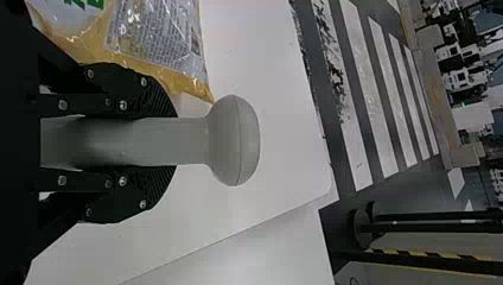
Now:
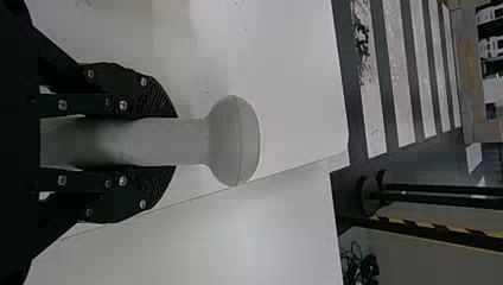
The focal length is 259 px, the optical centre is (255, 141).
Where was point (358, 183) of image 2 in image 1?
[349, 216]
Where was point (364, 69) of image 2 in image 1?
[342, 108]
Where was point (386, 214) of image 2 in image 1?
[380, 246]
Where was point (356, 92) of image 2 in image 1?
[337, 129]
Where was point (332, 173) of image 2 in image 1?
[322, 210]
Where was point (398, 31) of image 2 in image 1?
[368, 72]
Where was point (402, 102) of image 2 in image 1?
[381, 135]
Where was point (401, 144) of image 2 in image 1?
[386, 175]
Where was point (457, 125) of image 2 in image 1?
[435, 152]
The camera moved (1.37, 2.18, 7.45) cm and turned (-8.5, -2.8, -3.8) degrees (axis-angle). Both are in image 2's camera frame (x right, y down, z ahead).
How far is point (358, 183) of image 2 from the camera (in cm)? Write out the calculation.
Match in image 1: (349, 216)
Lens distortion: small
Corrected for the turn = (349, 216) rotated by (8.5, 2.8, 3.8) degrees = (356, 183)
Disparity in x = 356 - 358 = -2 px, too small to triangulate
Depth ~ 203.6 cm
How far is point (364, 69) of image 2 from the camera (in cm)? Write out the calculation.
Match in image 1: (342, 108)
Lens distortion: small
Corrected for the turn = (342, 108) rotated by (8.5, 2.8, 3.8) degrees = (363, 74)
Disparity in y = 74 - 69 = 5 px, too small to triangulate
Depth ~ 224.3 cm
